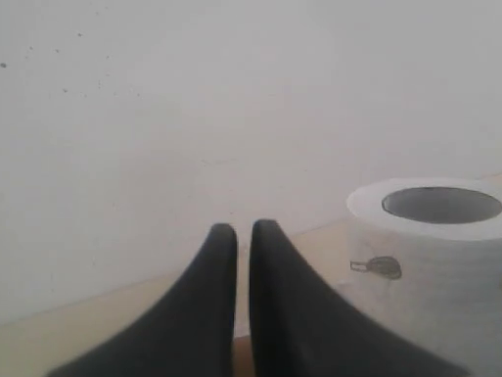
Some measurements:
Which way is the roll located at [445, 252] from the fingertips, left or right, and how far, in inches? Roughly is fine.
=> 3in right.
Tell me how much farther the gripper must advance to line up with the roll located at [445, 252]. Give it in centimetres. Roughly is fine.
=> 6cm.
